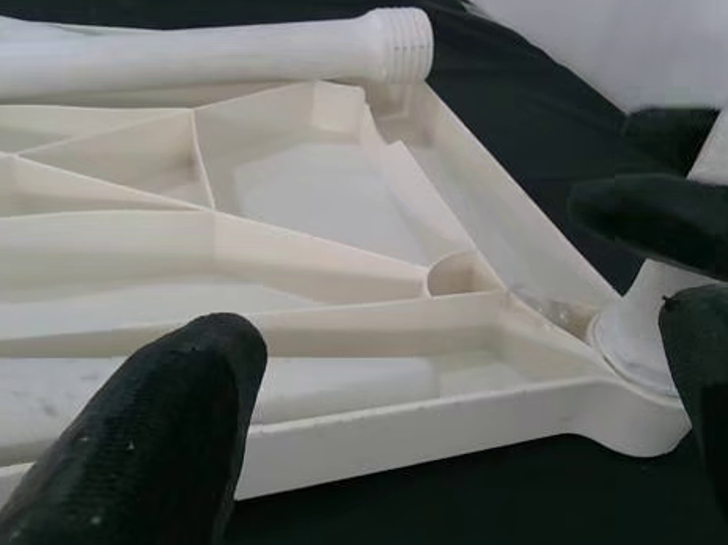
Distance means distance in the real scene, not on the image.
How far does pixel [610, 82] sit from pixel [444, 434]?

It's about 524 mm.

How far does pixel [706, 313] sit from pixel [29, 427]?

It's about 171 mm.

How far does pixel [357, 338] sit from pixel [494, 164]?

It's about 153 mm.

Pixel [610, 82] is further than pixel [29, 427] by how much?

Pixel [610, 82] sits 439 mm further back.

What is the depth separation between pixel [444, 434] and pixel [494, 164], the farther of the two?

Depth difference is 132 mm.

